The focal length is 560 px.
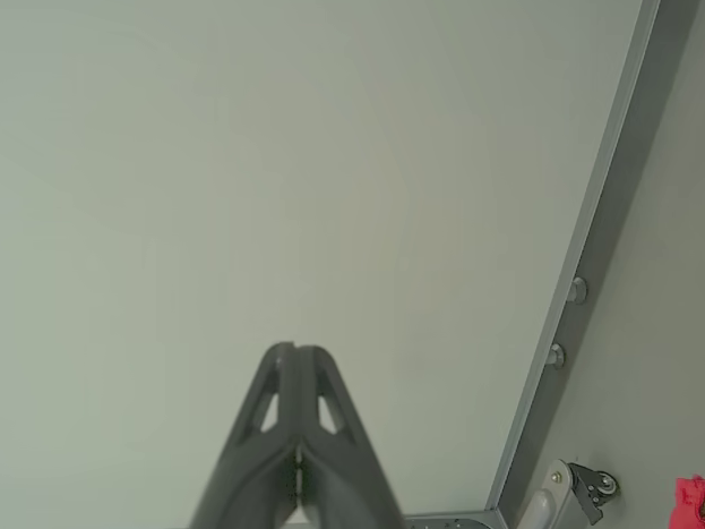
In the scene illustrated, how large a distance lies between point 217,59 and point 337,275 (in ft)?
0.944

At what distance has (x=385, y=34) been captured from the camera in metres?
0.597

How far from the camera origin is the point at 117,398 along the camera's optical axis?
28.00 inches

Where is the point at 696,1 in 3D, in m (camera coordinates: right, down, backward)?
(0.371, -0.284, -0.667)

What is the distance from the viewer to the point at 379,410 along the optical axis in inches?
32.22

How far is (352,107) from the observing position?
2.045ft

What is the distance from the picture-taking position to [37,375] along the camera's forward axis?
668 mm

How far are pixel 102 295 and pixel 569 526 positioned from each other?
76.0 centimetres

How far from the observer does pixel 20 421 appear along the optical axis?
69.3 centimetres

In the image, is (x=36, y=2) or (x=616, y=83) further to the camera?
(x=616, y=83)

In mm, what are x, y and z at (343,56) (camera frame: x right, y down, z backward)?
(-11, -215, -599)

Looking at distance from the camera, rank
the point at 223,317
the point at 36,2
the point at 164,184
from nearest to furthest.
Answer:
the point at 36,2 < the point at 164,184 < the point at 223,317

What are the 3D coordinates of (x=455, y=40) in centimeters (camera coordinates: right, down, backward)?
(10.4, -23.1, -61.3)

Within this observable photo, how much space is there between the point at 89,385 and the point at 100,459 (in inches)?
5.23

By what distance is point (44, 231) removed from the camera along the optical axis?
59.9 cm

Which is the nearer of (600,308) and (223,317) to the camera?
(223,317)

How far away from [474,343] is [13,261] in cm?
60.6

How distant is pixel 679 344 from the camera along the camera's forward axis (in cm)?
67.4

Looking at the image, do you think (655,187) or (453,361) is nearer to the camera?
(655,187)

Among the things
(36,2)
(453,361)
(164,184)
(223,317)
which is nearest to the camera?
(36,2)

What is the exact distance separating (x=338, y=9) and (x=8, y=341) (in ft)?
1.788

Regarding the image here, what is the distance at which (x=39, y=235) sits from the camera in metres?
0.599

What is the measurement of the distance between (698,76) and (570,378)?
43.6 centimetres
